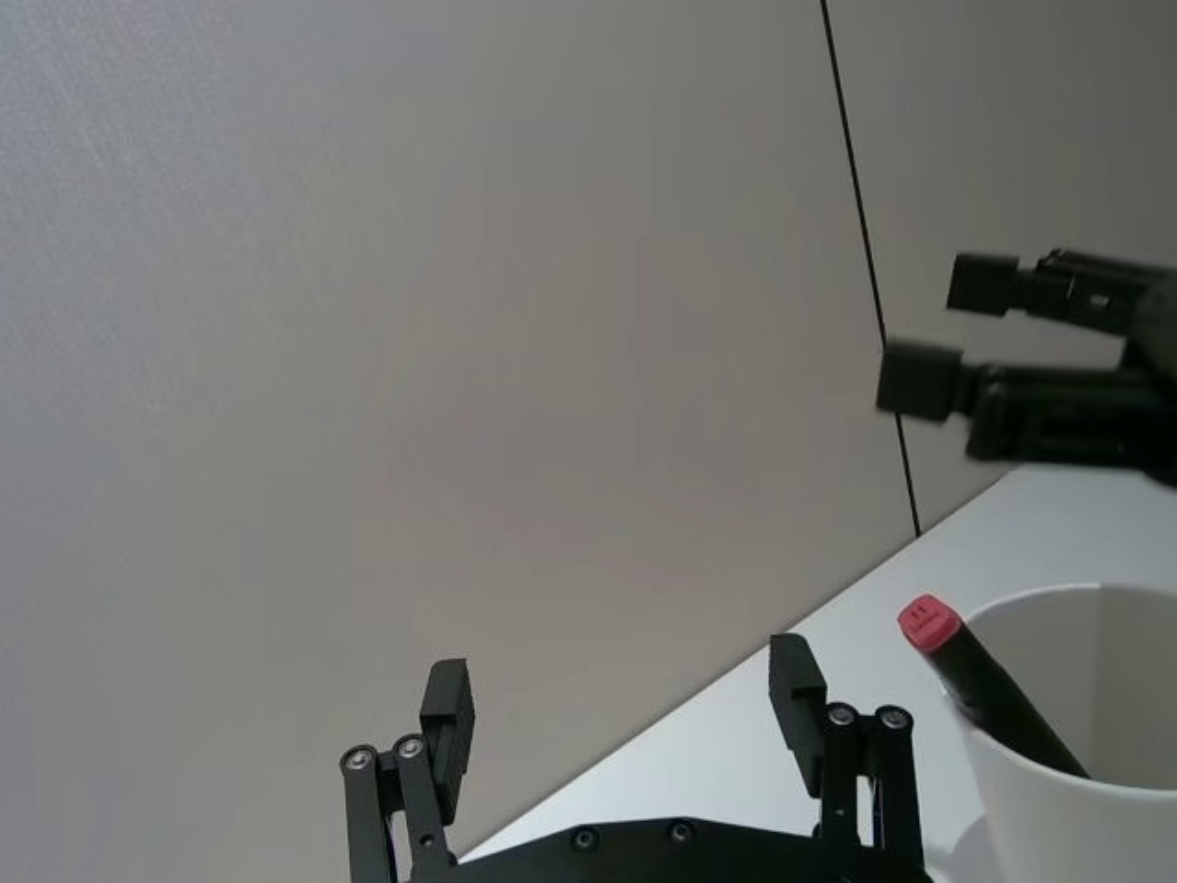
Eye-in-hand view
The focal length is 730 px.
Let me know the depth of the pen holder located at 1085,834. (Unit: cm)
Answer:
It's roughly 18.2 cm from the lens.
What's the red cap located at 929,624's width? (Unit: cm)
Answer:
1.4 cm, roughly.
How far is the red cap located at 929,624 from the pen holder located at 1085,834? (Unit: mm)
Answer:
Around 63 mm, point to point.
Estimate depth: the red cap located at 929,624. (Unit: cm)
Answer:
Approximately 18.9 cm.
